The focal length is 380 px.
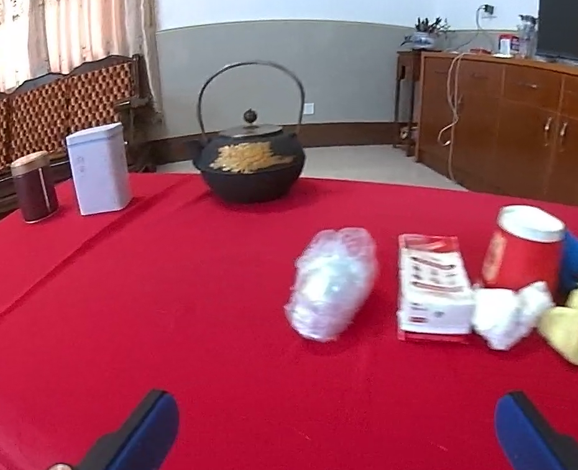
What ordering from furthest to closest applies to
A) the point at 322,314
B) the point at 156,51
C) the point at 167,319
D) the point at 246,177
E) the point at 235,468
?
the point at 156,51 → the point at 246,177 → the point at 167,319 → the point at 322,314 → the point at 235,468

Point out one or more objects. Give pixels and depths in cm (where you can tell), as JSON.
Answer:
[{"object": "black iron kettle", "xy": [248, 160], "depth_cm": 47.4}, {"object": "white tin", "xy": [96, 169], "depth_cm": 50.8}, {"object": "red paper cup", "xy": [525, 253], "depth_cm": 24.1}, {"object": "crumpled white tissue", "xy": [509, 312], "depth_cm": 22.0}, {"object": "dark red canister", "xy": [32, 188], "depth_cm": 52.0}, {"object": "clear crumpled plastic bag", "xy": [332, 284]}]

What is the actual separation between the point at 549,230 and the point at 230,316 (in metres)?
0.25

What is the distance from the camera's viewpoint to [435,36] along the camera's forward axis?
92.63 inches

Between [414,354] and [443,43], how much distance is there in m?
2.82

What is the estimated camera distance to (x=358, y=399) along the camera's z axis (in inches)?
8.21

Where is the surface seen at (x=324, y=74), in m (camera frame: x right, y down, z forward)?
(0.228, -1.178, 2.604)

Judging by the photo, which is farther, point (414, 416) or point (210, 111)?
point (210, 111)

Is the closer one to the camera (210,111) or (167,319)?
(167,319)

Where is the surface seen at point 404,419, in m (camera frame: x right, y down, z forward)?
(0.065, 0.105, 0.191)

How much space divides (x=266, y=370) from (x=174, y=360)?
68 millimetres

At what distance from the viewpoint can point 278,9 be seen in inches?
92.72

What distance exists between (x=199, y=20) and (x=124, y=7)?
557mm

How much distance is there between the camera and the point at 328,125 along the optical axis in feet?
9.10

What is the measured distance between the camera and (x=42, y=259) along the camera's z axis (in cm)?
41.3

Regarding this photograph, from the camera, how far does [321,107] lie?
271.3cm

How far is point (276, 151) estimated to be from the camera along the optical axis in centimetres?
48.6

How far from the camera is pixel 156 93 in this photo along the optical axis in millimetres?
2416
